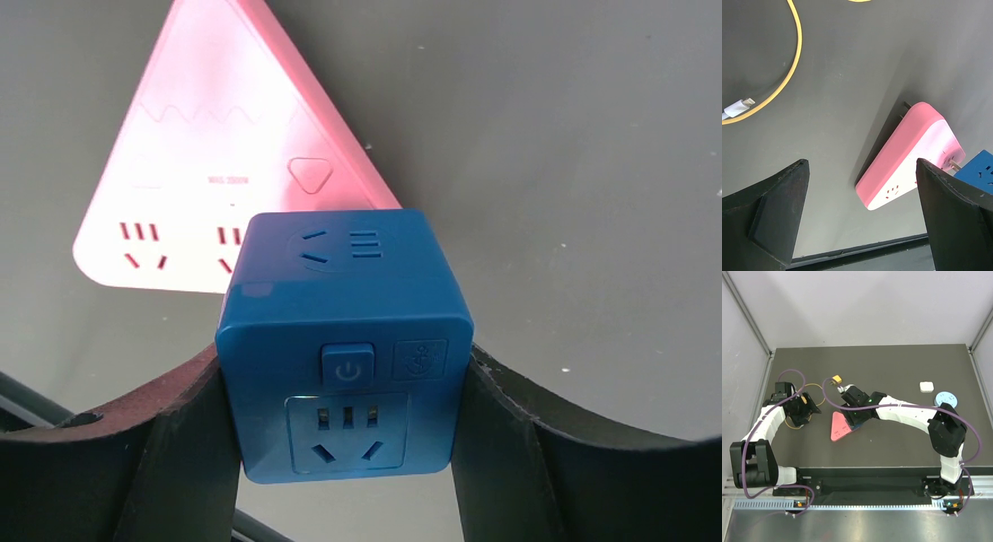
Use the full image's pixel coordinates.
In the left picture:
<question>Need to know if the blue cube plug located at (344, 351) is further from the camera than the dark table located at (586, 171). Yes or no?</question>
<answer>No</answer>
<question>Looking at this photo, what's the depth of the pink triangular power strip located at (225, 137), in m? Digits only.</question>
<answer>0.157</answer>
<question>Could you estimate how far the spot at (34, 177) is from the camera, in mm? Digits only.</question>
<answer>212</answer>
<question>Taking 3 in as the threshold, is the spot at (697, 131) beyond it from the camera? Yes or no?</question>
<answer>Yes</answer>
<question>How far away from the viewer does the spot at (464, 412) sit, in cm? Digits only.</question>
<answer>11.3</answer>
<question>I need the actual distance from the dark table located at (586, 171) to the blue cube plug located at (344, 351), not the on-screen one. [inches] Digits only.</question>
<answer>6.0</answer>
